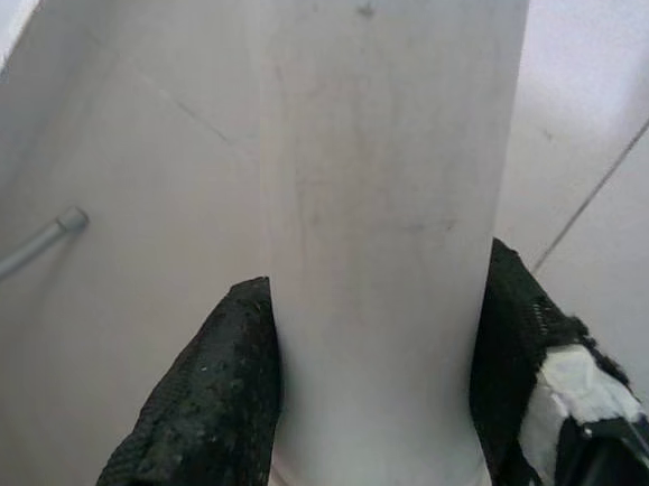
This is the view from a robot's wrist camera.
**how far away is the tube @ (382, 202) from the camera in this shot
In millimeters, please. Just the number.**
58

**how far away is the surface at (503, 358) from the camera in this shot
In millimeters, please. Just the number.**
66

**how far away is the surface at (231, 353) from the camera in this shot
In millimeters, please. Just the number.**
66

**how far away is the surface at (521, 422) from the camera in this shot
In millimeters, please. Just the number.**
62

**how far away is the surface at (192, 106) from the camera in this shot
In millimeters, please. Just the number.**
593

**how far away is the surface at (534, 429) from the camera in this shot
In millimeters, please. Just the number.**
59

